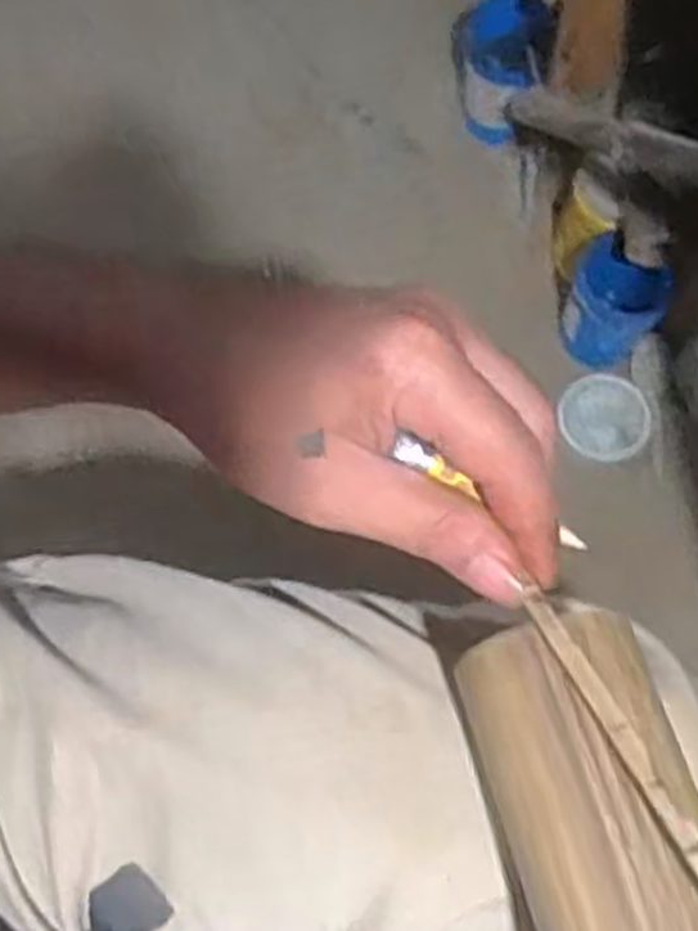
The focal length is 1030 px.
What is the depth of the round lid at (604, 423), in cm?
100.4
